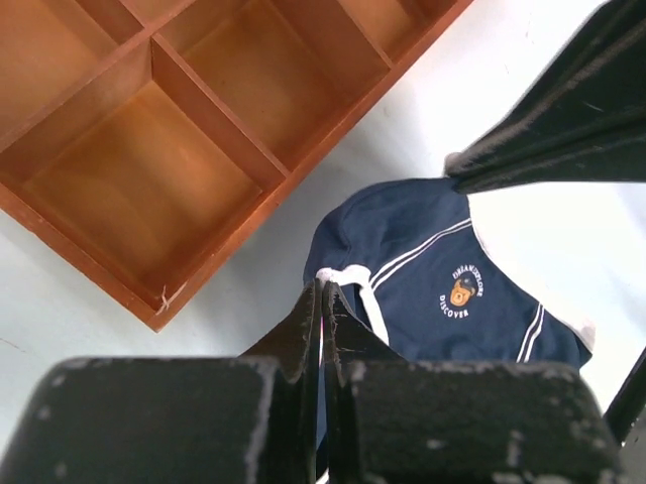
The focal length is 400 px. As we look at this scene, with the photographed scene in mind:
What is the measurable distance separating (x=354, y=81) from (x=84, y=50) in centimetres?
14.1

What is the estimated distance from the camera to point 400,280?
0.844ft

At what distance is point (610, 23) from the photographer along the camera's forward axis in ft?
0.392

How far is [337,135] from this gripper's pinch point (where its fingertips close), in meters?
0.086

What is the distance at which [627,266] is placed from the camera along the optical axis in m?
0.361

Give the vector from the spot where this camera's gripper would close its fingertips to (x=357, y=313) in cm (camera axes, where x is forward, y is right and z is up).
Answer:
(9.2, 2.1, -2.4)

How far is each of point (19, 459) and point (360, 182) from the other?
0.237 metres

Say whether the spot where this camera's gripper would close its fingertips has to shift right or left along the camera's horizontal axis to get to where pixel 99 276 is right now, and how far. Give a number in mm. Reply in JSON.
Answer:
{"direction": "left", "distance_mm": 88}

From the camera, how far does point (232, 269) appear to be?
22.3 cm

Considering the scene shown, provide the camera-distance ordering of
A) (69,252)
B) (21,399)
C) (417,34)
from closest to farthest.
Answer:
1. (69,252)
2. (21,399)
3. (417,34)

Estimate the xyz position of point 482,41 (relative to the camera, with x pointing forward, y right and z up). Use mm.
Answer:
(297, 119, 155)

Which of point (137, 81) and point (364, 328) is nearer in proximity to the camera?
point (364, 328)

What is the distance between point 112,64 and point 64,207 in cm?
7.2

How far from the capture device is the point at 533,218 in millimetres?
314

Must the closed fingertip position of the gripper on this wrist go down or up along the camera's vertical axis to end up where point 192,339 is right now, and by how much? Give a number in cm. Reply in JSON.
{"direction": "down", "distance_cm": 3.3}

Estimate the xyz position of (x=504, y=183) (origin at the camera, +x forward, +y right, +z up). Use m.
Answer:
(0.141, 0.064, 0.022)

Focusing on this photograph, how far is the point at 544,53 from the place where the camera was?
323mm

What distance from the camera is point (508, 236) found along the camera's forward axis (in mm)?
303

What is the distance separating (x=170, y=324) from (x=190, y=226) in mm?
53

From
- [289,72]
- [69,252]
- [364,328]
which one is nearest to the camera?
[364,328]

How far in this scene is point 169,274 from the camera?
207 mm

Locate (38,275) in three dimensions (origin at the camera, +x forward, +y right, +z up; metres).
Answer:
(0.186, -0.137, -0.015)

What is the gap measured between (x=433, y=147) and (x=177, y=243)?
0.182 meters

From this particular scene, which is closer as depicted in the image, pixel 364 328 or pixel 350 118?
pixel 364 328

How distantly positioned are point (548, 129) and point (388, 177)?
14.7 cm

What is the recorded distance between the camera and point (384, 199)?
0.189m

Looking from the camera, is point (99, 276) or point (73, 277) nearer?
point (99, 276)
